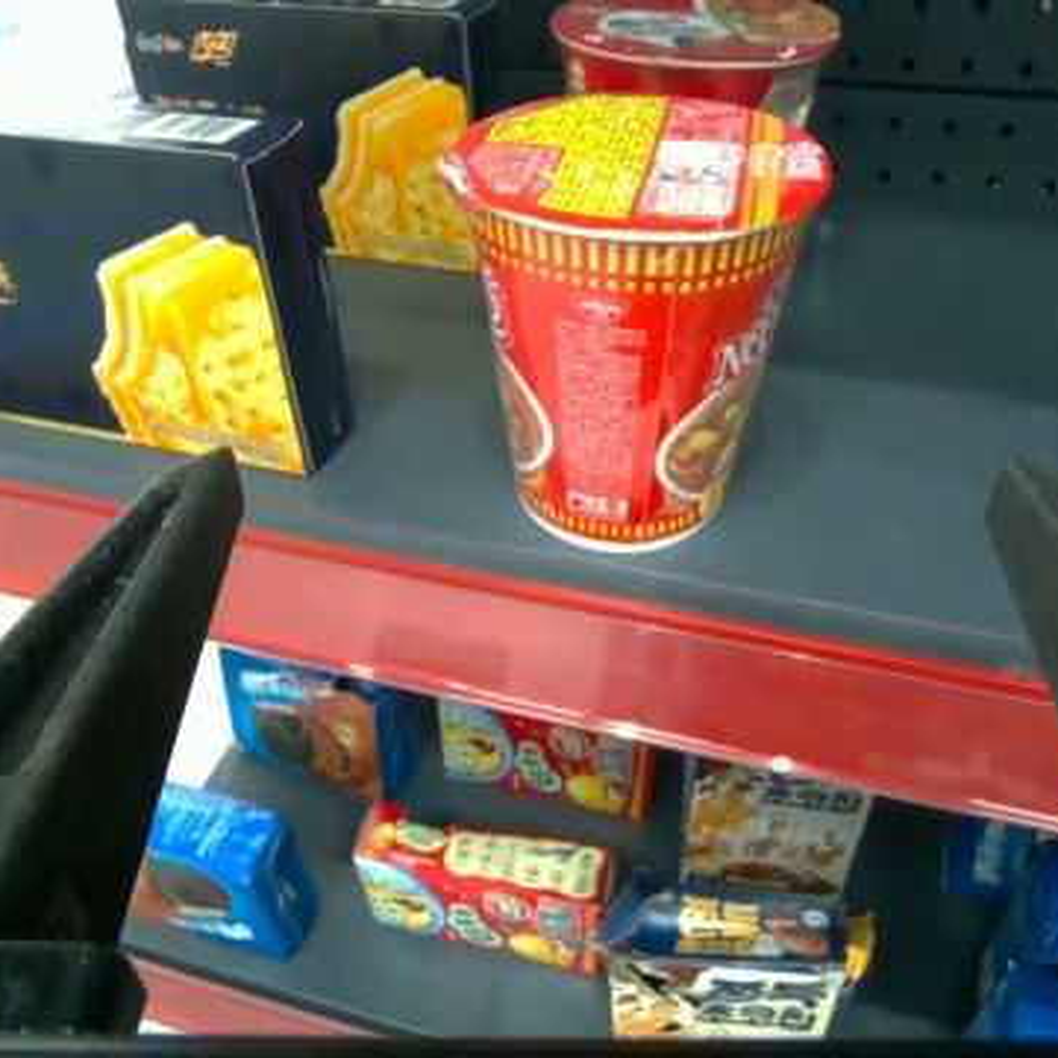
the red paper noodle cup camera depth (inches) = 8
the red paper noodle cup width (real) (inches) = 3
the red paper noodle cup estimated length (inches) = 4
